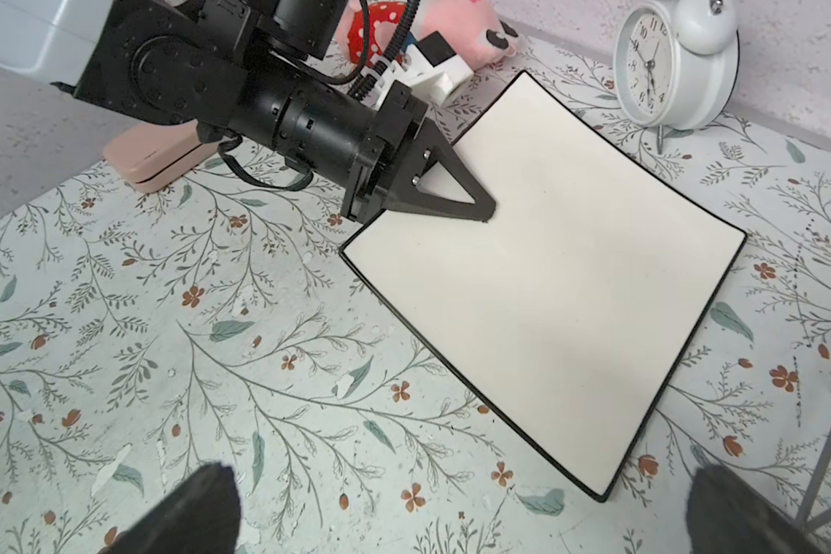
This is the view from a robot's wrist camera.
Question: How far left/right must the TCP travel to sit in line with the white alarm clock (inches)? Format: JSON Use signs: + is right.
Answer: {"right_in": 6.8}

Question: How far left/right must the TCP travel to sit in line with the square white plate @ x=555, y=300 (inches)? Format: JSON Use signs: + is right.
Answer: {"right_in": 2.6}

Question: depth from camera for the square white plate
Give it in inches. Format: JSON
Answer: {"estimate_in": 13.7}

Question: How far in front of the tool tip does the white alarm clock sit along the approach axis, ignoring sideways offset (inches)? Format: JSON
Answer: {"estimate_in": 13.4}

